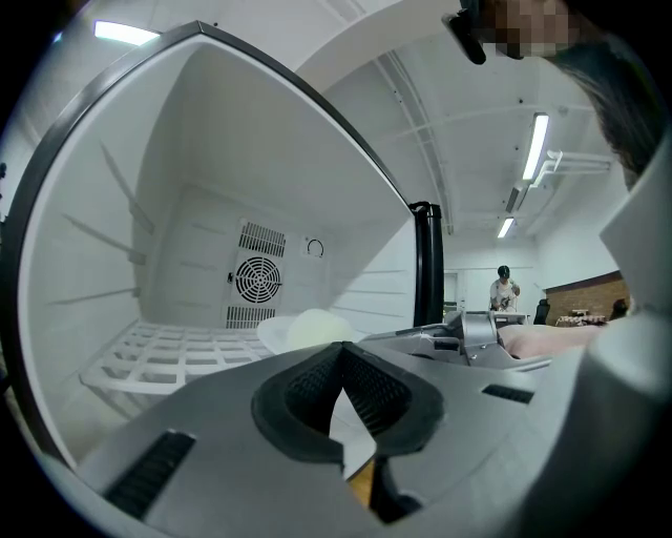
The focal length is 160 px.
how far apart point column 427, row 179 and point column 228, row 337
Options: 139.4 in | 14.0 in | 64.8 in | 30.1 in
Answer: 139.4 in
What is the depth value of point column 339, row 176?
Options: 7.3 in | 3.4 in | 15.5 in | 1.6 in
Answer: 7.3 in
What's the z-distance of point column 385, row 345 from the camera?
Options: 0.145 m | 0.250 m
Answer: 0.145 m
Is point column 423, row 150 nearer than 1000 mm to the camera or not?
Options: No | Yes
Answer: No
